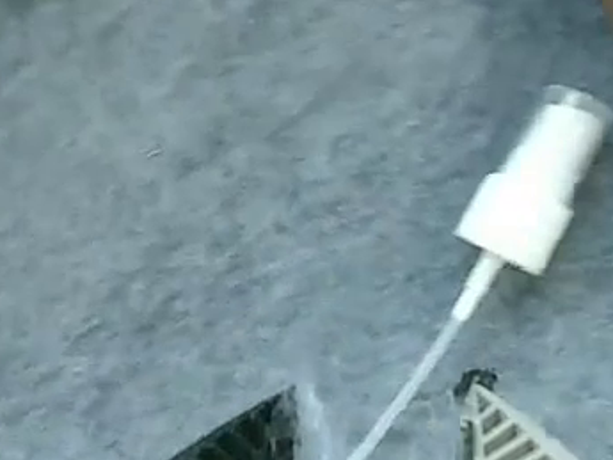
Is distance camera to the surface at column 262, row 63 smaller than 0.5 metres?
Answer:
yes
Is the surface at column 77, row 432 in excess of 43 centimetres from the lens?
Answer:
no
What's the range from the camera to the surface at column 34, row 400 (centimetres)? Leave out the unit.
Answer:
24.2
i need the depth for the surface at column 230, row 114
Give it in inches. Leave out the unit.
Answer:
8.9
